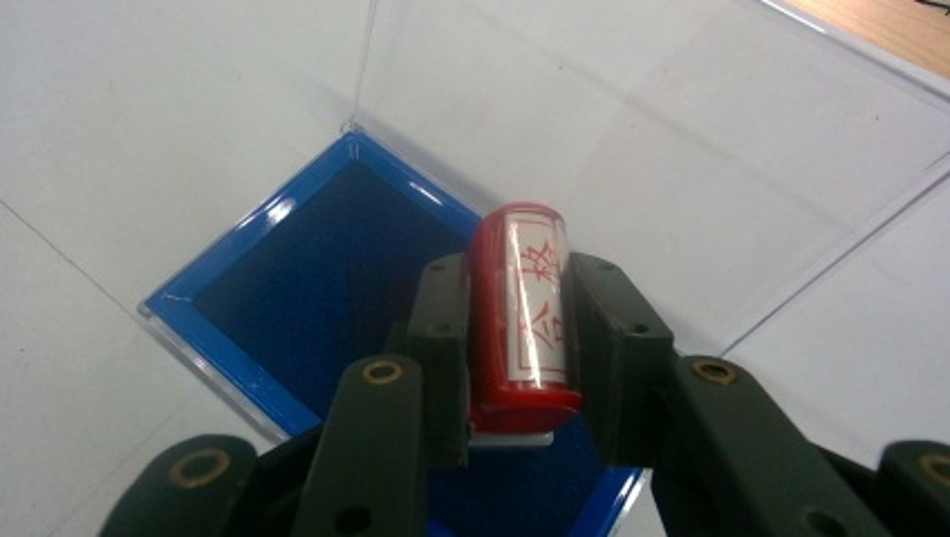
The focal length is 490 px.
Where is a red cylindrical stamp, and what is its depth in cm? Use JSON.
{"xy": [525, 397], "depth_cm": 8.4}
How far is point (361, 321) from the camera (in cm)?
13.8
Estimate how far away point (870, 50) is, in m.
0.240
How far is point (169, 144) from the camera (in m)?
0.173
